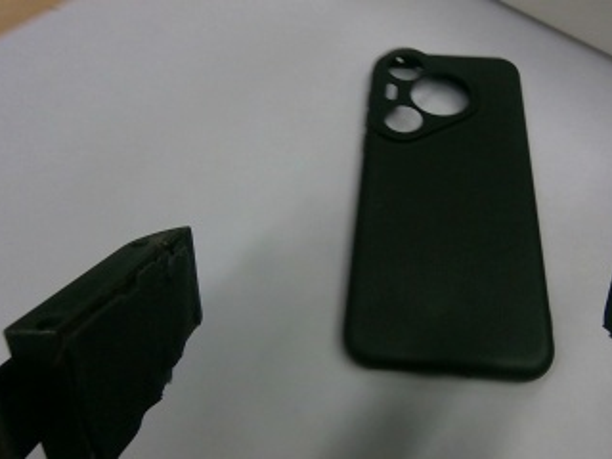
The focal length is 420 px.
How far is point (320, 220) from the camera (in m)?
0.19
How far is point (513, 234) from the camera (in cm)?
17.0
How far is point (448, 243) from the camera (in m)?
0.17
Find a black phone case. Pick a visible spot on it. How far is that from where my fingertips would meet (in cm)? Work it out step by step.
Where the fingertips would meet: at (398, 257), depth ≈ 11.4 cm
Black phone case: at (448, 305), depth ≈ 15.7 cm
Ahead = object depth - fingertip depth = 15.7 - 11.4 = 4.3 cm
Right of the fingertips ≈ 2.2 cm
Down from the fingertips ≈ 2.1 cm
Total distance = √(ahead² + right² + down²) = √(4.3² + 2.2² + 2.1²) = 5.3 cm
